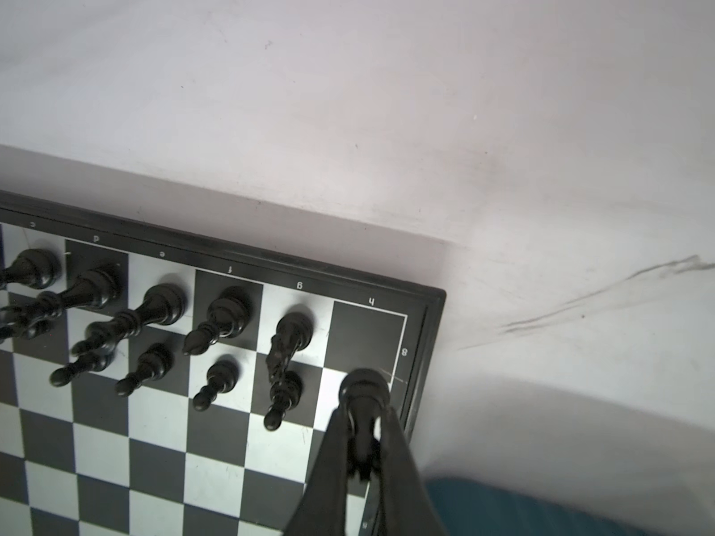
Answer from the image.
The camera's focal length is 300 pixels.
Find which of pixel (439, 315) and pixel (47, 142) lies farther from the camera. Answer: pixel (47, 142)
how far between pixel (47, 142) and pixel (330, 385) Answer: 0.199 metres
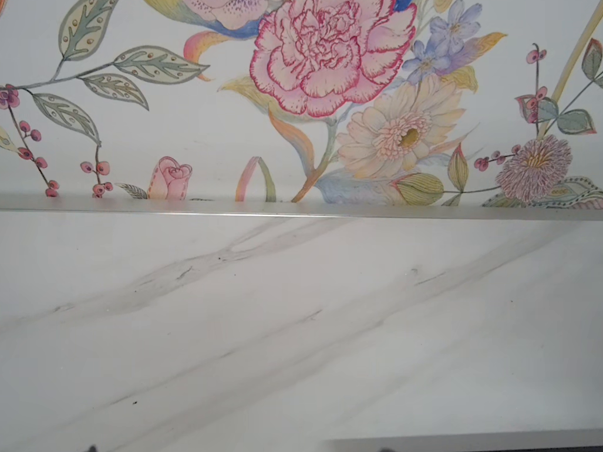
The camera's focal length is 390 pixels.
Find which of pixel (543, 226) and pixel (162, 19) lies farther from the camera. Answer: pixel (543, 226)
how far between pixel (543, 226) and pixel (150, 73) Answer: 0.478 metres
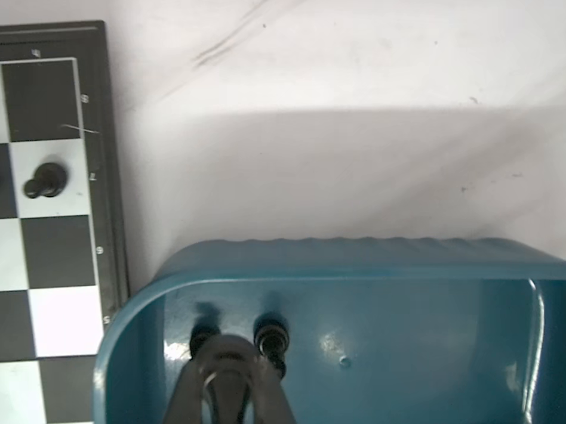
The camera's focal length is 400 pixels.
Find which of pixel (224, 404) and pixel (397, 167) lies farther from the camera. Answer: pixel (397, 167)
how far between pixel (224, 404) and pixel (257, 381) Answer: 0.008 metres
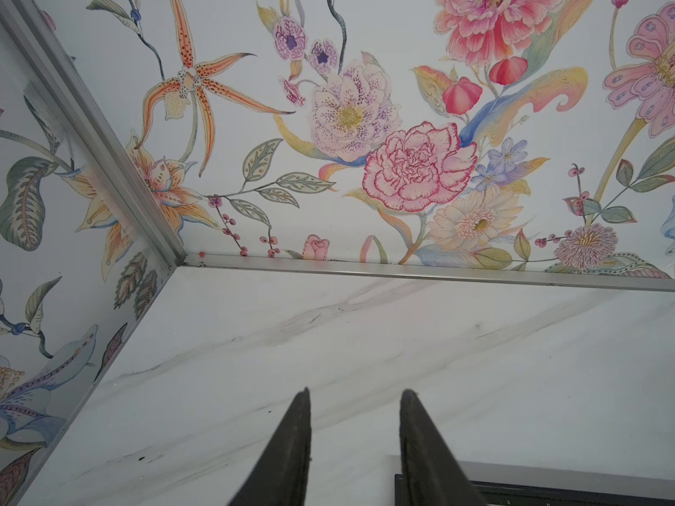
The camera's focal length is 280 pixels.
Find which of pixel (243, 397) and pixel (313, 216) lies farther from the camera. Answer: pixel (313, 216)
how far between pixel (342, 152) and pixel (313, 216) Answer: 0.119 metres
